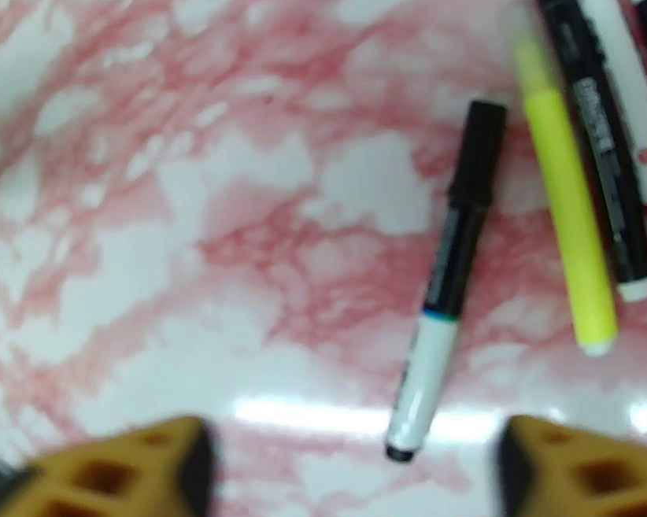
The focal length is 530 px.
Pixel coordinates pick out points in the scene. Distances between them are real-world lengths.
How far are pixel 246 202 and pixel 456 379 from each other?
0.118 metres

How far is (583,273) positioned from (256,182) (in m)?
0.141

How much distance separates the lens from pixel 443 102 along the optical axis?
0.642 feet

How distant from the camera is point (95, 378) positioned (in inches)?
11.19

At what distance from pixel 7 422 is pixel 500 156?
0.390 metres

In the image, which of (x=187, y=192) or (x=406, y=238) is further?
(x=187, y=192)

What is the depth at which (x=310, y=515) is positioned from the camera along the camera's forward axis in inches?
9.25

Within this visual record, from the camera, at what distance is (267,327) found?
0.768 feet

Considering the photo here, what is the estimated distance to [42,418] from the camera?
1.030 feet

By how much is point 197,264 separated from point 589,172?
6.93 inches

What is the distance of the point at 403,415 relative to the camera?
19.7cm

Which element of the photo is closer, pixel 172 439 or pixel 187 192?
pixel 172 439

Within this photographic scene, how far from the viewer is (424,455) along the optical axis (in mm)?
210

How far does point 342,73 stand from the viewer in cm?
21.1

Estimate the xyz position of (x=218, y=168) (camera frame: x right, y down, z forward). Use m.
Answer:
(-0.049, -0.041, 0.238)

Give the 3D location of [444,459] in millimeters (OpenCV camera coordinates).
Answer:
(49, 87, 207)

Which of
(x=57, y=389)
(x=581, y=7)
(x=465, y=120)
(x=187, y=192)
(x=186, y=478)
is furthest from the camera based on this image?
(x=57, y=389)
